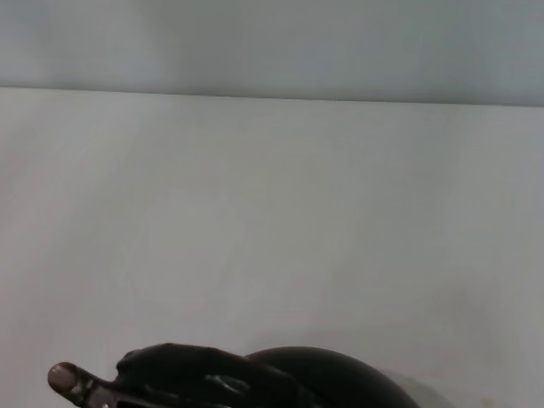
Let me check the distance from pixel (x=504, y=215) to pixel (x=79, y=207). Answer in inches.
13.0 in
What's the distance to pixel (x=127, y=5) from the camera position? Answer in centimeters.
48.4 cm
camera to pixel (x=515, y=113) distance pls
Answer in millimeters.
382 mm
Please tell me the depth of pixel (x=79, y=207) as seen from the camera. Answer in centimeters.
47.2 cm
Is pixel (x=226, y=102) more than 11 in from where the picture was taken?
Yep
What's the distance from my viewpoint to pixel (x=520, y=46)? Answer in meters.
0.363 m
